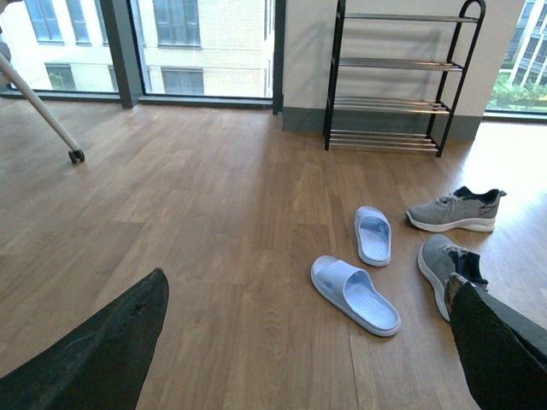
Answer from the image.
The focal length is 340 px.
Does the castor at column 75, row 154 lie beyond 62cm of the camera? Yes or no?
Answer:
yes
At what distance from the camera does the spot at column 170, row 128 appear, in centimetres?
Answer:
167.1cm
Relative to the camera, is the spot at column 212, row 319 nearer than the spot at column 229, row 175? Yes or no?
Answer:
yes
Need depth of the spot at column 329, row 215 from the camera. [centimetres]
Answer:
102.4cm
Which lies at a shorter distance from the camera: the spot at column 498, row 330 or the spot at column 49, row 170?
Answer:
the spot at column 498, row 330
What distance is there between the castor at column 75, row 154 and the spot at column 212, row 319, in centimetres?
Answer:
103.2cm
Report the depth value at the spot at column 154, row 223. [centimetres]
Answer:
99.0cm
